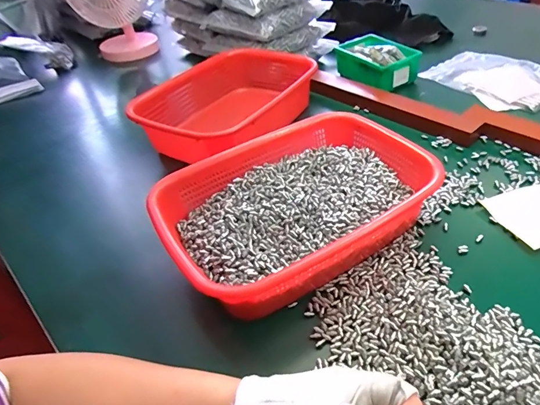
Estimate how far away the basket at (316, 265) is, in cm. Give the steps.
Edges: (179, 269), (423, 147)
Real size ≈ 31.1 cm
Size in the image = √((423 - 179)² + (269 - 147)²) = 273 px
Focal length ≈ 370 px
Distance from the camera = focal length × real size / size in the image = 370 × 31.1 / 273 = 42.2 cm
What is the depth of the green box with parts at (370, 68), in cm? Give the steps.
Edges: (334, 48), (417, 75)
Real size ≈ 16.8 cm
Size in the image = √((417 - 334)² + (75 - 48)²) = 87 px
Distance from the camera = focal length × real size / size in the image = 370 × 16.8 / 87 = 71.4 cm
